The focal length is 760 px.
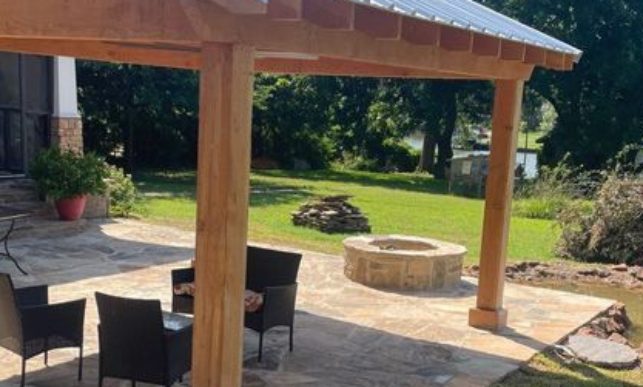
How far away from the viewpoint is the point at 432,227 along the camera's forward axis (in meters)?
14.0

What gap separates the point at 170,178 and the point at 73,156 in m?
9.58

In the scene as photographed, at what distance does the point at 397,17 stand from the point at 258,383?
2786 mm

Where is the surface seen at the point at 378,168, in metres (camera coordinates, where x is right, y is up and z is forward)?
(2.15, 0.93, 28.56)

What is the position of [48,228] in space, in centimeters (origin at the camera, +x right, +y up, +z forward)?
(-392, -51, 1083)

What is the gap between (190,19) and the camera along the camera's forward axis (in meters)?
3.50

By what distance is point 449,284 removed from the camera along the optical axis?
8.80 metres

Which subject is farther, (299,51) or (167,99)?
(167,99)

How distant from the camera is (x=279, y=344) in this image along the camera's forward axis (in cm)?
633

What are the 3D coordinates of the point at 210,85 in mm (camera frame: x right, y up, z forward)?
(-536, 520, 3648)

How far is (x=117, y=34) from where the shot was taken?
3.72 m

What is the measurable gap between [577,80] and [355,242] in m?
16.4

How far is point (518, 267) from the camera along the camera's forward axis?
10795mm

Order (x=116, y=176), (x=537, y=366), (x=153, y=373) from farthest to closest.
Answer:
1. (x=116, y=176)
2. (x=537, y=366)
3. (x=153, y=373)

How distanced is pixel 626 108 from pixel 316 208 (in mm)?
13393

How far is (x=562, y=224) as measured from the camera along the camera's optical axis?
40.6 feet

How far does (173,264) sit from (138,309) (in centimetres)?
488

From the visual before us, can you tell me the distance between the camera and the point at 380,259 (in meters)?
8.51

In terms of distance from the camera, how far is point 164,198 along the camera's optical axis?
53.0ft

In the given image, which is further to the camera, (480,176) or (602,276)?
(480,176)

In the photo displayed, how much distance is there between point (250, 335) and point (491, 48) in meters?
3.21

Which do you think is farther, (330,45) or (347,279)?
(347,279)

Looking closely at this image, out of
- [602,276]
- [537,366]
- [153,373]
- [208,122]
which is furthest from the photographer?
[602,276]
